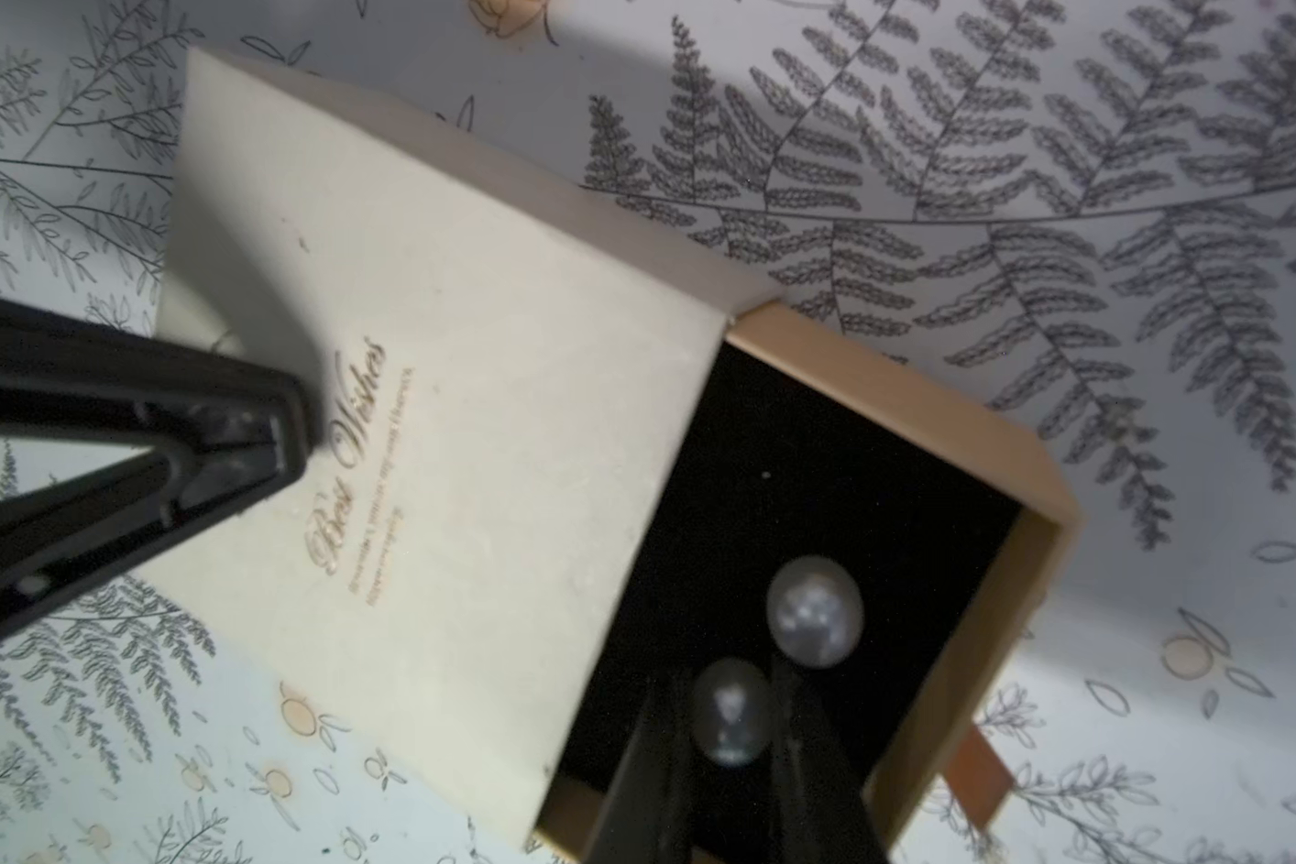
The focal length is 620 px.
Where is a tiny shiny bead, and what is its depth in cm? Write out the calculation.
Position in the image: (811, 598)
Endpoints: (767, 612), (863, 612)
Apparent size = 863 - 767 = 96 px
Actual size: about 1.3 cm
Distance = focal length * actual size / apparent size = 620 * 1.3 / 96 = 8.4 cm
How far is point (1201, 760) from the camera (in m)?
0.10
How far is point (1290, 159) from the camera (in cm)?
8.8
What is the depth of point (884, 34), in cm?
9.8
